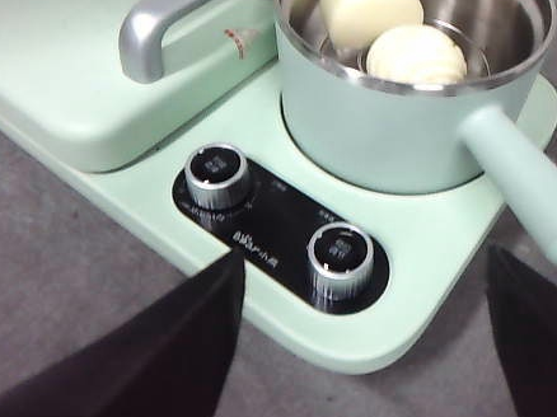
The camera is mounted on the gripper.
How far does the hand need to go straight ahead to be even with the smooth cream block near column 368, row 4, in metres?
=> About 0.244 metres, forward only.
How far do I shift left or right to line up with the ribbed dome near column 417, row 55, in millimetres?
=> Something like 28 millimetres right.
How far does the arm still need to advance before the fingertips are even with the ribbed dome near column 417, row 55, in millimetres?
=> Around 200 millimetres to go.
